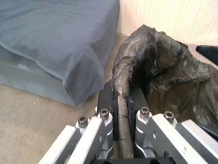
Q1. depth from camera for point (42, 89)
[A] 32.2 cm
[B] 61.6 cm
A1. B

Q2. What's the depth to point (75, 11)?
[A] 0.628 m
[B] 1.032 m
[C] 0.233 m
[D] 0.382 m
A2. A

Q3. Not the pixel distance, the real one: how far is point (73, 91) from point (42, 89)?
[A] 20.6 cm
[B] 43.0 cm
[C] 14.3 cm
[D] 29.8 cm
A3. D

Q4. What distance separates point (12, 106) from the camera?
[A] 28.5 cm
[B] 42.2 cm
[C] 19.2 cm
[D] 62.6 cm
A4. D

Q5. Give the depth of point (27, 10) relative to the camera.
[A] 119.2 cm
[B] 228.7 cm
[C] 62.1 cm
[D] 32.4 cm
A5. C

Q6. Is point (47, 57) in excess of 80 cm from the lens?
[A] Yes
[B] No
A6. B

